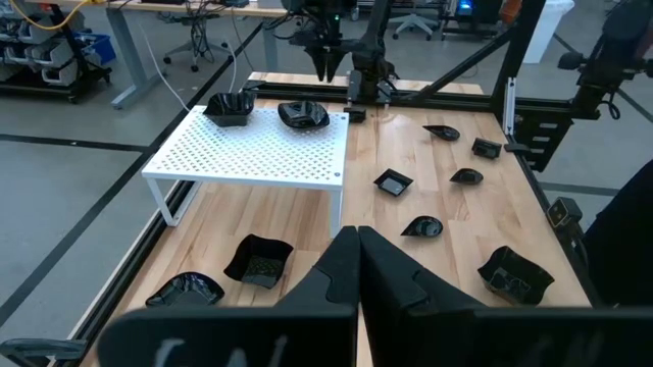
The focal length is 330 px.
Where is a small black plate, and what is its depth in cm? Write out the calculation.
Pixel: (393, 182)
Opposite edges: (380, 176), (404, 188)
Apparent size = √((404 − 380)² + (188 − 176)²) = 27 px
Actual size ≈ 5.9 cm
Distance = focal length × actual size ÷ apparent size = 330 × 5.9 ÷ 27 = 72.1 cm
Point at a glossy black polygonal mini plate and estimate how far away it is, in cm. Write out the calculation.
Pixel: (257, 265)
Opposite edges: (236, 250), (283, 271)
Apparent size = √((283 − 236)² + (271 − 250)²) = 51 px
Actual size ≈ 8.2 cm
Distance = focal length × actual size ÷ apparent size = 330 × 8.2 ÷ 51 = 53.1 cm
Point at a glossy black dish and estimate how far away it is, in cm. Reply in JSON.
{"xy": [515, 278], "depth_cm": 50.6}
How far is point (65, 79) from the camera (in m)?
2.578
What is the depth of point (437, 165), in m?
0.763
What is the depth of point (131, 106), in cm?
262.8
